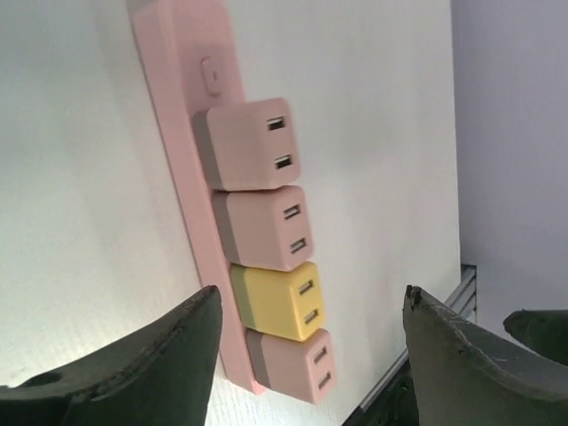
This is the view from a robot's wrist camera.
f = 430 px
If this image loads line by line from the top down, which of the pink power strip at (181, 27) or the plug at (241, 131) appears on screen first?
the pink power strip

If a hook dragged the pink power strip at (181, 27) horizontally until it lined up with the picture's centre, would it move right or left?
right

